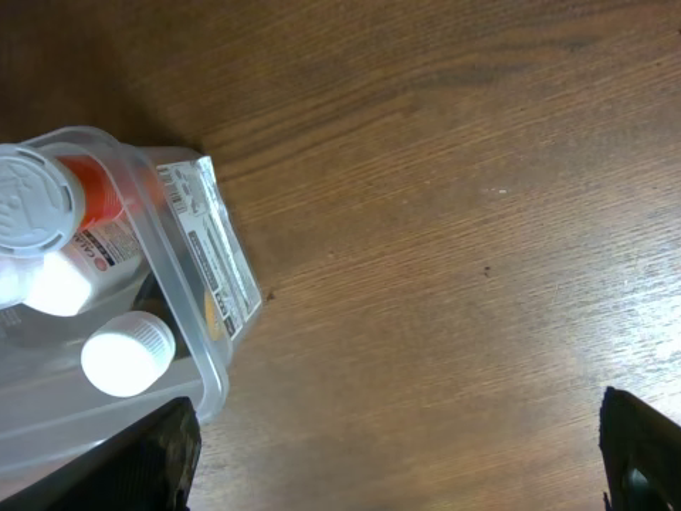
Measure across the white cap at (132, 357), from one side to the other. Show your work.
Physical span ≈ 2.8 cm
Edges: (103, 328), (155, 380)
Span in the image = √((155 − 103)² + (380 − 328)²) = 74 px
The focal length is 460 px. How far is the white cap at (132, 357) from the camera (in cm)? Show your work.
Depth = focal length × physical span / span in the image = 460 × 2.8 / 74 = 17.4 cm
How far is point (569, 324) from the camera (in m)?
0.282
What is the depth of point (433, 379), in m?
0.299
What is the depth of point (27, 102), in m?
0.268
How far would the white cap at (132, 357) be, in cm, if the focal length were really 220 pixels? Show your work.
Depth = focal length × physical span / span in the image = 220 × 2.8 / 74 = 8.3 cm
